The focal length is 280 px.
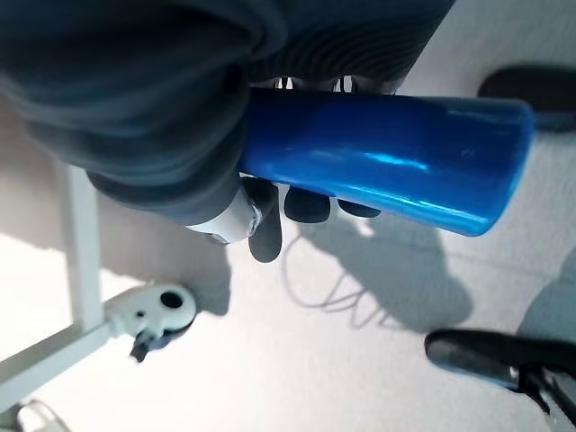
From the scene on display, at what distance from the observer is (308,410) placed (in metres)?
0.523

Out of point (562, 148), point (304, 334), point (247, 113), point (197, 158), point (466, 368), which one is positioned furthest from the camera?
point (304, 334)

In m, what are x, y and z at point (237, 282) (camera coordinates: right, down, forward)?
(-0.065, 0.091, 0.508)

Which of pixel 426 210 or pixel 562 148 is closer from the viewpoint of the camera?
pixel 426 210

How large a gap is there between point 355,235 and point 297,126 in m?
0.363

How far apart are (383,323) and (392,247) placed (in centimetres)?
12.2

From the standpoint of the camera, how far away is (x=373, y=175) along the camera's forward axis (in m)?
0.074

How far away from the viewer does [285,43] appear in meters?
0.062

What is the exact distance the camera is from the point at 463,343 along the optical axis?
397mm

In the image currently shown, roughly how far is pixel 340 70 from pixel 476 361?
1.484ft

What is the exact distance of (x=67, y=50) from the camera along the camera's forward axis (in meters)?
0.037

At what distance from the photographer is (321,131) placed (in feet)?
0.258

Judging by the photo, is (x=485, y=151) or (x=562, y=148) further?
(x=562, y=148)

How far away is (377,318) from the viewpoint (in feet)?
1.454

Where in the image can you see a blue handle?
[388, 163]

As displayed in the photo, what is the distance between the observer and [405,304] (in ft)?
1.396

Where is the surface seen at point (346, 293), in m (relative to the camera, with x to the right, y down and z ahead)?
(0.114, 0.098, 0.449)
